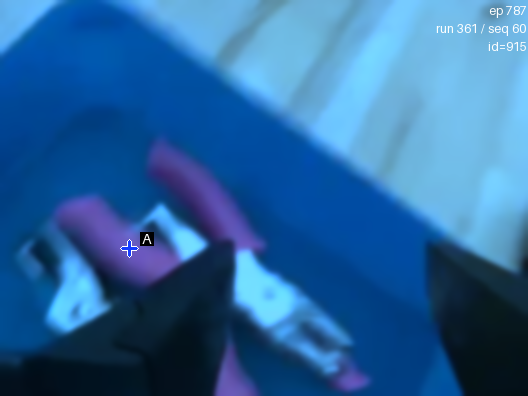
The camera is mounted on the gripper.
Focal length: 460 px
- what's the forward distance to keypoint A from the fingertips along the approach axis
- 7.6cm
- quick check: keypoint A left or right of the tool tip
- left
